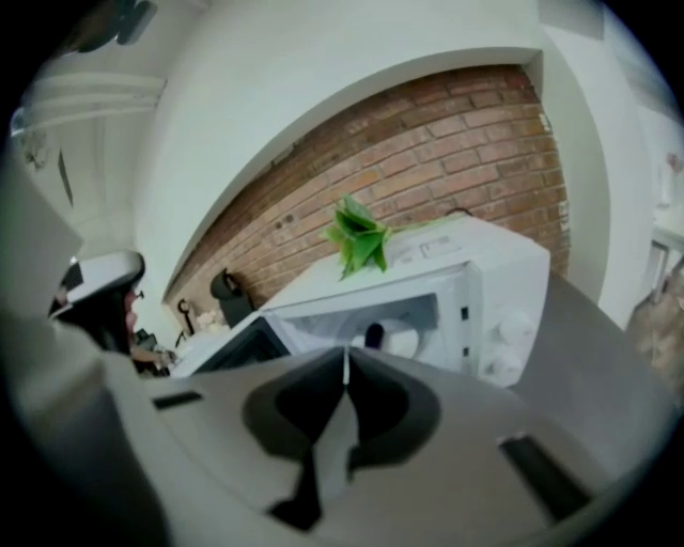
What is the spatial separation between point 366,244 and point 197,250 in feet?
4.602

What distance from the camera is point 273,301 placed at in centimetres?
30.2

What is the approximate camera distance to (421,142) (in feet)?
1.242

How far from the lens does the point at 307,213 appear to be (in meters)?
0.589

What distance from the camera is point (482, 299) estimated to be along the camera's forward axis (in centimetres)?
13.1

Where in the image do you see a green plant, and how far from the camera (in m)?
(358, 237), 0.247 m

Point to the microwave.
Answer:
(502, 267)

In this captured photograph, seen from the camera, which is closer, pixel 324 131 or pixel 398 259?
pixel 398 259

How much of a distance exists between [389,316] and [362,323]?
0.259 feet

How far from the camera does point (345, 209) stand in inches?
9.88

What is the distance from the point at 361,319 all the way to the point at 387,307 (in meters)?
0.085

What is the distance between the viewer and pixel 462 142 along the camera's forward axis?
33.6 centimetres

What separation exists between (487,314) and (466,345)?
92 mm

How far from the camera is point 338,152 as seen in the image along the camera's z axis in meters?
0.464

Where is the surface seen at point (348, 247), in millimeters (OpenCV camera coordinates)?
(6, -38, 261)

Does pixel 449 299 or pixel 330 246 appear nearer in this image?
pixel 449 299

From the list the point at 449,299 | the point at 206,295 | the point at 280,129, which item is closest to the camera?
the point at 449,299

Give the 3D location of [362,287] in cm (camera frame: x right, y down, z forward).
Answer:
(2.2, 2.2, 19.9)

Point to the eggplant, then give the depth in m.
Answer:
(370, 335), 0.325 m

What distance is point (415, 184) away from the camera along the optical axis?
1.432 feet
